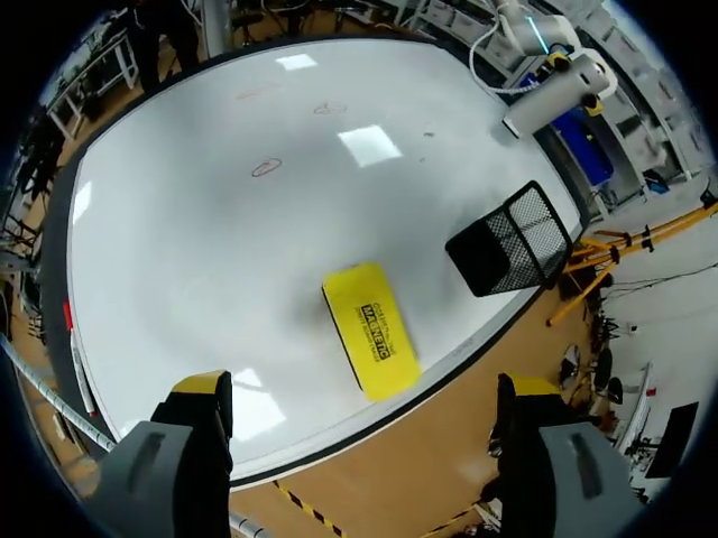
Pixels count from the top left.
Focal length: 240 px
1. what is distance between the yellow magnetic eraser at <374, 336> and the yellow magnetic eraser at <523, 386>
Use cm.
12.2 centimetres
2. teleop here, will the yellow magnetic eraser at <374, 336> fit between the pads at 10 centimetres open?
yes
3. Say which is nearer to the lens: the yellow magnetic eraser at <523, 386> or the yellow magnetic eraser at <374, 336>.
the yellow magnetic eraser at <523, 386>
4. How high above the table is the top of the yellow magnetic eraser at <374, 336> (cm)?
2.8 centimetres
